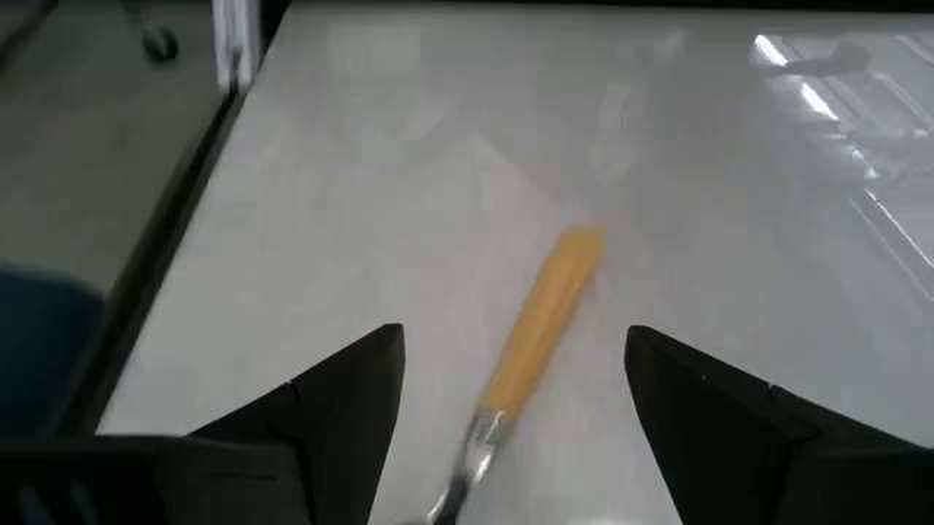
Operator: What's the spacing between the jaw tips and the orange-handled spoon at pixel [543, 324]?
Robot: Looks like 0.071 m.
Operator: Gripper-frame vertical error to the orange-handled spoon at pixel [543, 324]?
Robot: Move 0.028 m down.
